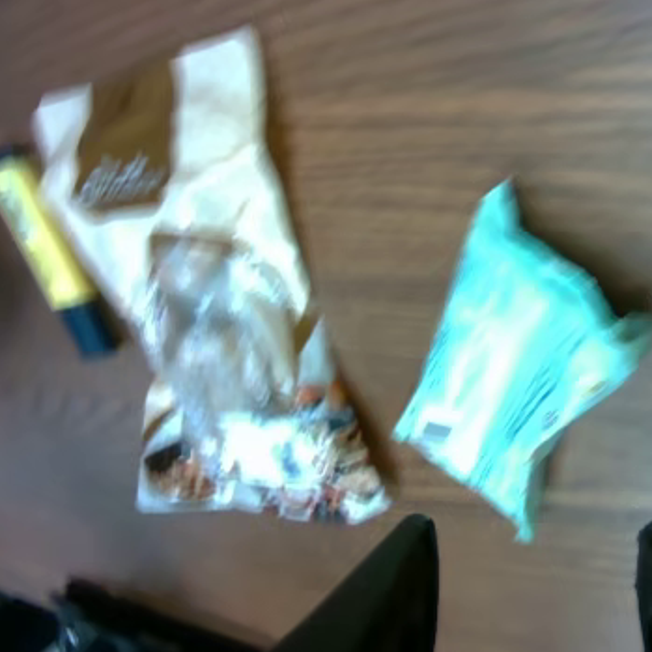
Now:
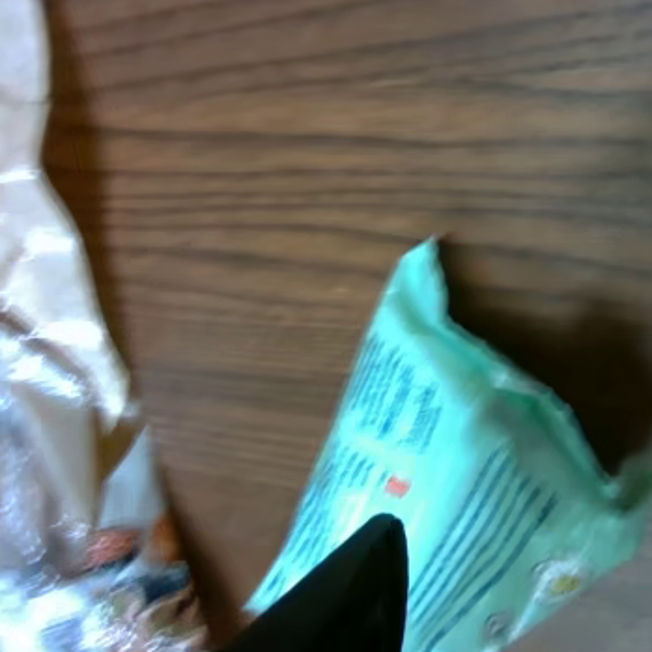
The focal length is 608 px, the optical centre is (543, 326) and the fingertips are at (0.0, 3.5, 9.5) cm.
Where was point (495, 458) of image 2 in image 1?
[544, 312]
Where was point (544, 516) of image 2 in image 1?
[575, 348]
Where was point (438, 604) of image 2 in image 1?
[517, 412]
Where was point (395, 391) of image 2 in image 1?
[483, 282]
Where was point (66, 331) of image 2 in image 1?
[272, 257]
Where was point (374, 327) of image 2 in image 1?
[468, 242]
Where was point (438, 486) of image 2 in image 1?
[512, 339]
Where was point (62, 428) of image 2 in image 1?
[272, 321]
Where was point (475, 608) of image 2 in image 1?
[537, 411]
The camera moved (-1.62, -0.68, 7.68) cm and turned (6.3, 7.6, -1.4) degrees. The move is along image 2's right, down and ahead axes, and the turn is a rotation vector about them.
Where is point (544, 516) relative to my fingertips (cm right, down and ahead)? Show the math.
Match in image 1: (575, 348)
Lens distortion: small
Without the rotation = (575, 348) rotated by (-6.3, -7.6, 1.4) degrees = (493, 415)
Shift in y = 415 − 516 = -101 px
Pixels from centre = 415 − 326 = 89 px
Depth = (focal length × move down − pixels from centre × move ahead) ÷ shift = (608 × (-0.68) − 89 × 7.68) ÷ (-101) = (-413.44 − 683.52) ÷ (-101) = -1096.96 ÷ (-101) = 10.9 cm
Right of the camera = (x − centre x) × depth ÷ focal length = (544 − 543) × 10.9 ÷ 608 = 0.0 cm
Down from the camera = (y − centre y) × depth ÷ focal length = (516 − 326) × 10.9 ÷ 608 = 3.4 cm
From the fingertips = (right, down, depth) − fingertips = (0.0, 3.4, 10.9) − (0.0, 3.5, 9.5) = (0.0, -0.1, 1.4) cm
Is that point where the fingertips would close? maybe
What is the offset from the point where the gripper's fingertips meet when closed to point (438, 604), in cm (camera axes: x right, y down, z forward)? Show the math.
Match in image 1: (517, 412)
Lens distortion: small
Without the rotation = (517, 412) rotated by (-6.3, -7.6, 1.4) degrees = (431, 482)
Shift in y = 482 − 604 = -122 px
Pixels from centre = 482 − 326 = 156 px
Depth = (focal length × move down − pixels from centre × move ahead) ÷ shift = (608 × (-0.68) − 156 × 7.68) ÷ (-122) = (-413.44 − 1198.08) ÷ (-122) = -1611.52 ÷ (-122) = 13.2 cm
Right of the camera = (x − centre x) × depth ÷ focal length = (438 − 543) × 13.2 ÷ 608 = -2.3 cm
Down from the camera = (y − centre y) × depth ÷ focal length = (604 − 326) × 13.2 ÷ 608 = 6.0 cm
From the fingertips = (right, down, depth) − fingertips = (-2.3, 6.0, 13.2) − (0.0, 3.5, 9.5) = (-2.3, 2.5, 3.7) cm
Is that point where the fingertips would close? no
